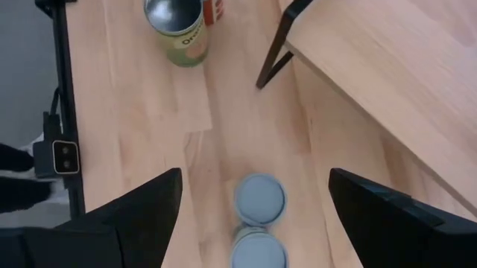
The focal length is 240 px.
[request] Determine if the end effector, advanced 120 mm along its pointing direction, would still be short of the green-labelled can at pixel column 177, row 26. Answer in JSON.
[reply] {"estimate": true}
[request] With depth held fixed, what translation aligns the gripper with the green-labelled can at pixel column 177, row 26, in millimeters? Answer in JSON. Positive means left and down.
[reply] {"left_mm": 78, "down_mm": -75}
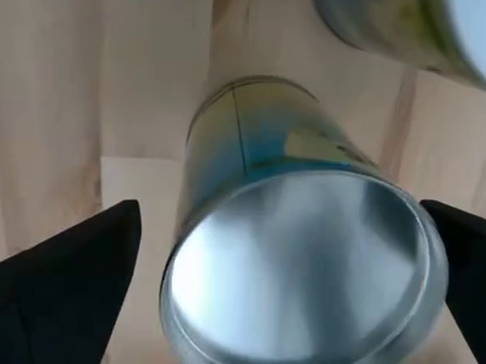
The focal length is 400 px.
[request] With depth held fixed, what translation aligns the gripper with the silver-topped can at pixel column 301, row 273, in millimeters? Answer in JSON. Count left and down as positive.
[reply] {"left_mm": -2, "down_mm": 7}
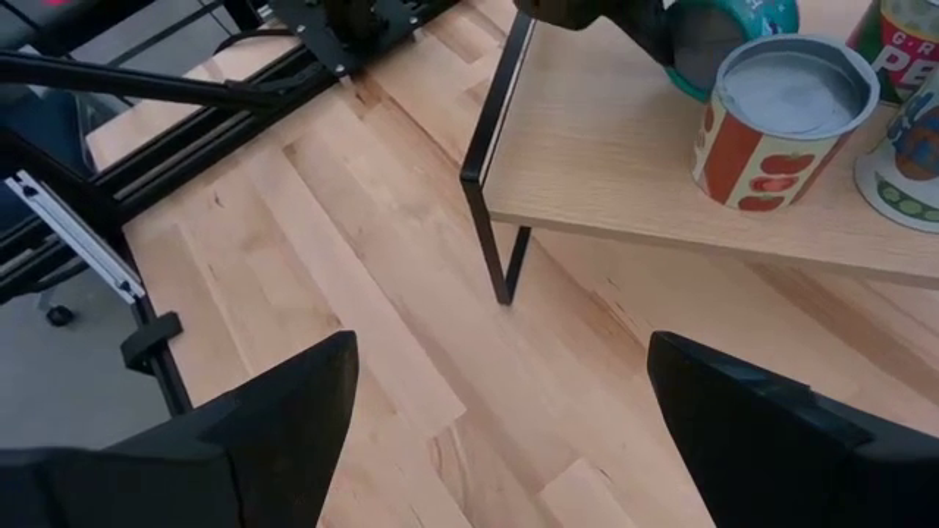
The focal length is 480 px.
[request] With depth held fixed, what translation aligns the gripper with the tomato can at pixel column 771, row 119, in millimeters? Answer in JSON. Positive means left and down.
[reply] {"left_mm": -128, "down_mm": -43}
